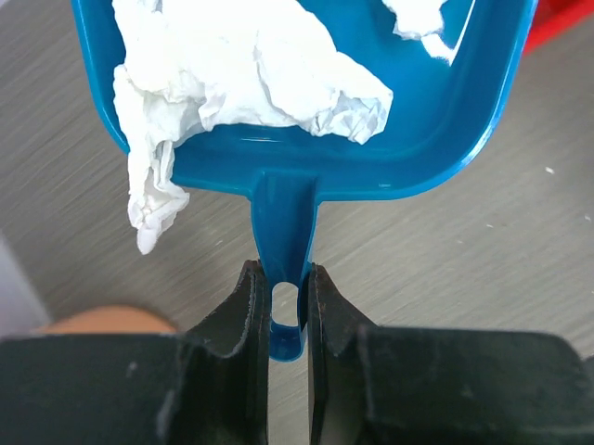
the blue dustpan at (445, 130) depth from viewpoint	105 millimeters
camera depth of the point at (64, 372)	32 millimeters
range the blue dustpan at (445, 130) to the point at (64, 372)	105 millimeters
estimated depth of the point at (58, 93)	435 millimeters
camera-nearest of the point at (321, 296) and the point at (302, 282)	The point at (321, 296)
